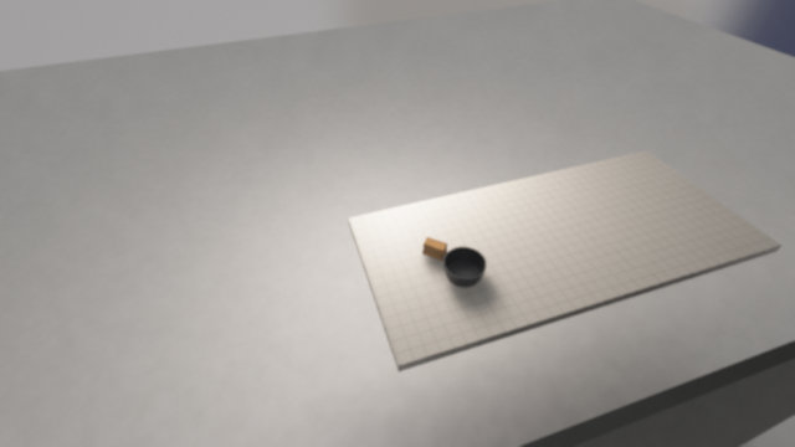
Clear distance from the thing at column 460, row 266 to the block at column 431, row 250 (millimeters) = 13
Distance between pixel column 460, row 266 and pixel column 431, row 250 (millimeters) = 93
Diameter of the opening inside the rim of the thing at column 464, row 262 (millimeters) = 112
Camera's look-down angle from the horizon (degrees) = 44
